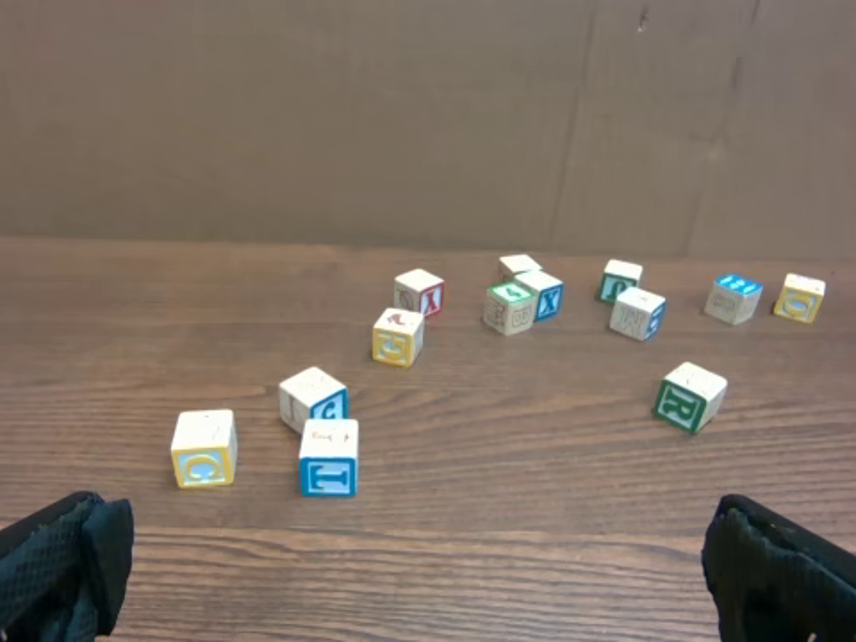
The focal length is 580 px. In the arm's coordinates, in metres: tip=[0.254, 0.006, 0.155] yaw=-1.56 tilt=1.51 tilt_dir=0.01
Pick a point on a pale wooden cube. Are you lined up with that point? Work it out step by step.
Pale wooden cube: at (312, 393)
Spot straight below the gripper: below the picture
Gap right in the picture ≈ -0.045 m
Gap up in the picture ≈ 0.212 m
Picture right, in the arm's axes = (cos(yaw), sin(yaw)) = (cos(-1.56), sin(-1.56)) = (0.011, -1.000)
Picture up, in the arm's axes = (-sin(yaw), cos(yaw)) = (1.000, 0.011)
Move = gap right × picture right + gap up × picture up = -0.045 × (0.011, -1.000) + 0.212 × (1.000, 0.011) = (0.212, 0.047) m
Goal = tip + move = (0.254, 0.006) + (0.212, 0.047) = (0.466, 0.053) m
Distance to move = √(0.212² + 0.047²) = 0.217 m
Lined up (within 0.02 m)? 0.217 ≥ 0.02, so no
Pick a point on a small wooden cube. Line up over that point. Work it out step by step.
Small wooden cube: at (329, 452)
Spot straight below the gripper: below the picture
Gap right in the picture ≈ -0.029 m
Gap up in the picture ≈ 0.164 m
Picture right, in the arm's axes = (cos(yaw), sin(yaw)) = (cos(-1.56), sin(-1.56)) = (0.011, -1.000)
Picture up, in the arm's axes = (-sin(yaw), cos(yaw)) = (1.000, 0.011)
Move = gap right × picture right + gap up × picture up = -0.029 × (0.011, -1.000) + 0.164 × (1.000, 0.011) = (0.164, 0.031) m
Goal = tip + move = (0.254, 0.006) + (0.164, 0.031) = (0.418, 0.037) m
Distance to move = √(0.164² + 0.031²) = 0.167 m
Lined up already (within 0.02 m)? 0.167 ≥ 0.02, so no
